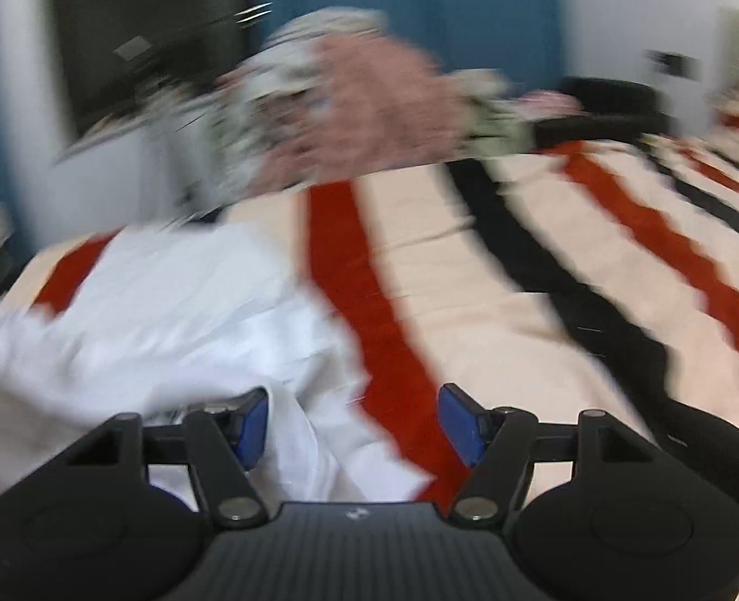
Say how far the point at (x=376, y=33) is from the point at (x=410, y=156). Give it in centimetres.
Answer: 48.0 centimetres
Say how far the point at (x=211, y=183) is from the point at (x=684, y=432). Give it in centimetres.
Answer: 166.8 centimetres
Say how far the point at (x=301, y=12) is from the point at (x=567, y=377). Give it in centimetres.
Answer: 162.8 centimetres
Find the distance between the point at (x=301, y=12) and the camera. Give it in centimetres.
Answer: 128.7 centimetres
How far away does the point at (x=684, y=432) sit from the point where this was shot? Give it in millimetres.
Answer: 180 millimetres
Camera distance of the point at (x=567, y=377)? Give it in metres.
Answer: 0.252 metres
